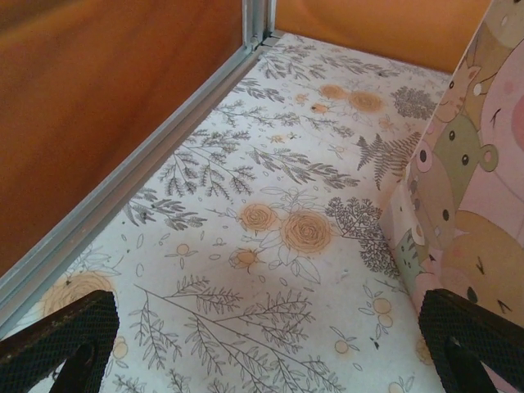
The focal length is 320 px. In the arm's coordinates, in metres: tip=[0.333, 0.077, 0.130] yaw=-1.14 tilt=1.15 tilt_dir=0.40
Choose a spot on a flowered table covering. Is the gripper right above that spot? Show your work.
Flowered table covering: at (246, 264)
Going straight down, the gripper lands at: (258, 381)
Error right in the picture ≈ -0.009 m
Error up in the picture ≈ 0.077 m
Picture right, in the arm's axes = (cos(yaw), sin(yaw)) = (cos(-1.14), sin(-1.14)) = (0.418, -0.909)
Picture up, in the arm's axes = (-sin(yaw), cos(yaw)) = (0.909, 0.418)
Move = error right × picture right + error up × picture up = -0.009 × (0.418, -0.909) + 0.077 × (0.909, 0.418) = (0.066, 0.040) m
Goal = tip + move = (0.333, 0.077) + (0.066, 0.040) = (0.399, 0.117) m
Length of the move = √(0.066² + 0.040²) = 0.077 m
Lined up (within 0.02 m)? 0.077 ≥ 0.02, so no
